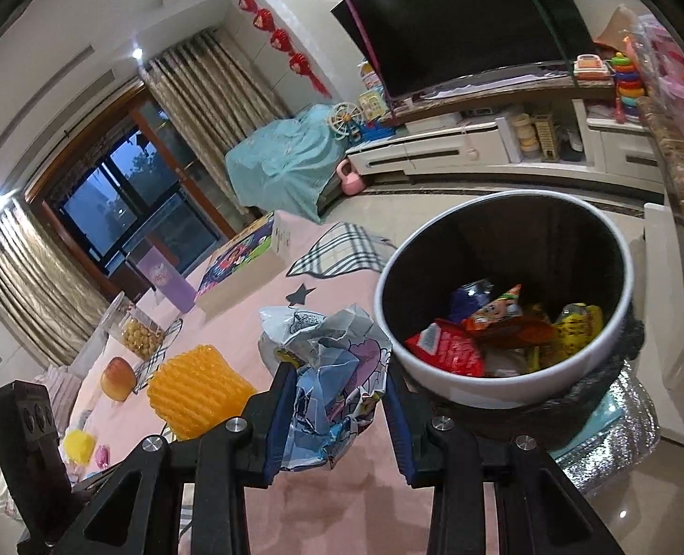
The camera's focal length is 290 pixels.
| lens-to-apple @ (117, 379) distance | 430 millimeters |
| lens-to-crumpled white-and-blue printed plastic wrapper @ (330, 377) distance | 106 millimeters |
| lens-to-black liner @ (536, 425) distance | 110 millimeters |
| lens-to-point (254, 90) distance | 2363 millimeters |
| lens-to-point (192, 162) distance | 2398 millimeters |
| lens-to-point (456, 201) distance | 1286 millimeters |
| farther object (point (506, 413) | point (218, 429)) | point (506, 413) |
